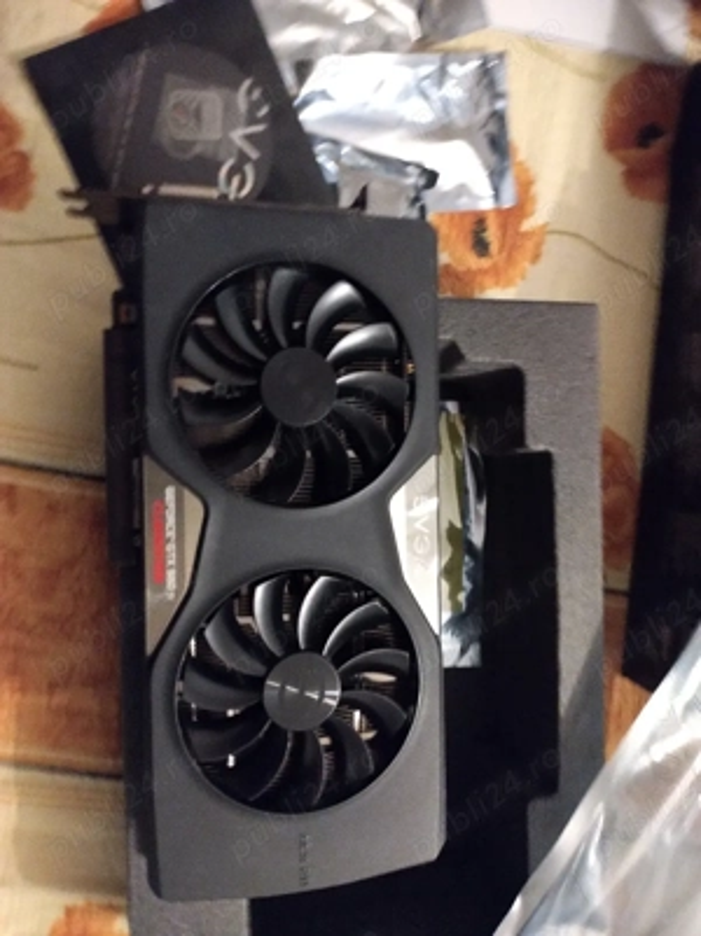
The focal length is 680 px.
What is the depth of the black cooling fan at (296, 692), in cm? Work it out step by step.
Endpoints: (296, 572), (296, 813)
Physical size: about 9.0 cm
Size in pixels = 813 - 572 = 241 px
Distance = focal length * physical size / size in pixels = 680 * 9.0 / 241 = 25.4 cm
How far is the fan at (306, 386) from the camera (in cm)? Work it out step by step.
Endpoints: (171, 386), (413, 386)
Physical size: about 9.0 cm
Size in pixels = 413 - 171 = 242 px
Distance = focal length * physical size / size in pixels = 680 * 9.0 / 242 = 25.3 cm
